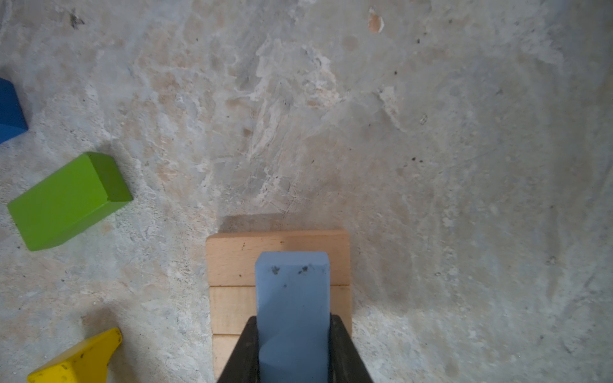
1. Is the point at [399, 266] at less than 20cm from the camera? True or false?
true
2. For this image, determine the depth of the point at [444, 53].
around 11.2cm
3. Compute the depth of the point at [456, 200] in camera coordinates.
around 11.5cm
